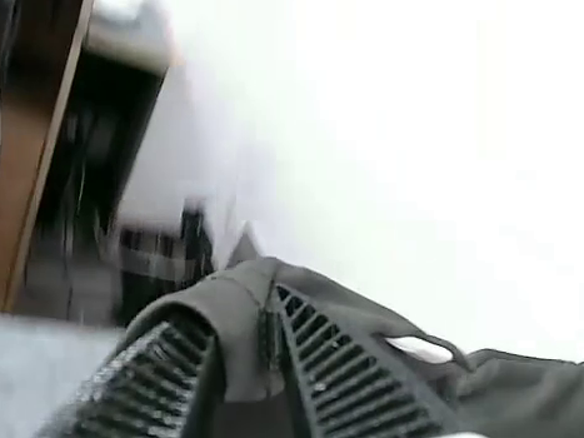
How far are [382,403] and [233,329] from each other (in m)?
0.04

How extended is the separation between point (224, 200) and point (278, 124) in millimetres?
266

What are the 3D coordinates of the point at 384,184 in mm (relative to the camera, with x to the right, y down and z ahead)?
(154, -57, 946)

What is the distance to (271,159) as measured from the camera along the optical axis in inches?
47.15

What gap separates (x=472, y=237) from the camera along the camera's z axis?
0.80 m

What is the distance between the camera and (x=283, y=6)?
3.744ft

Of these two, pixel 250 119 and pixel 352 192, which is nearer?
pixel 352 192

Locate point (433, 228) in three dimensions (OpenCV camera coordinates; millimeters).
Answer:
(212, 14, 861)

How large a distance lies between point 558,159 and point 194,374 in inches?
27.36

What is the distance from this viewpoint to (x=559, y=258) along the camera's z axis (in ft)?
2.27

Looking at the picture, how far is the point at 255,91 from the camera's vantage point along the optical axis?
123.2 centimetres

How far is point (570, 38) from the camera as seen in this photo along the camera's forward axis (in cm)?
68.5

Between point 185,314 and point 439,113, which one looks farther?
point 439,113

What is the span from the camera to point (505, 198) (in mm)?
754

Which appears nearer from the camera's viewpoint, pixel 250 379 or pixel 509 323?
pixel 250 379

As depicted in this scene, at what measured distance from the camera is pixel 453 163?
2.713 feet

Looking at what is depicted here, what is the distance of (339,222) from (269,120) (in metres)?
0.30
